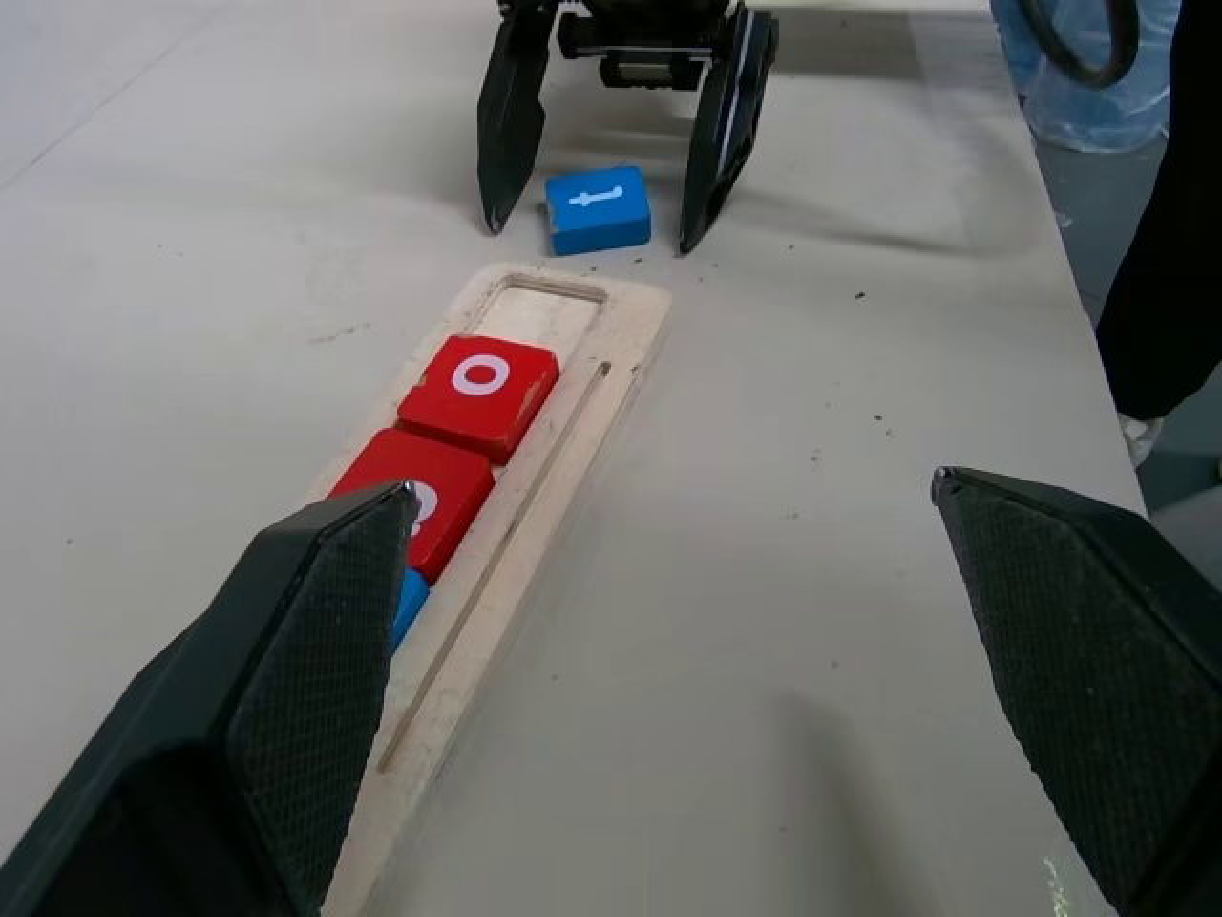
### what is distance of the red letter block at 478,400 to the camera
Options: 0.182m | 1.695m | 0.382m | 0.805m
0.182m

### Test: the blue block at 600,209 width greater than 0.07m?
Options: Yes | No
No

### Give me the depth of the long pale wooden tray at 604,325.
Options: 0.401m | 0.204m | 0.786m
0.204m

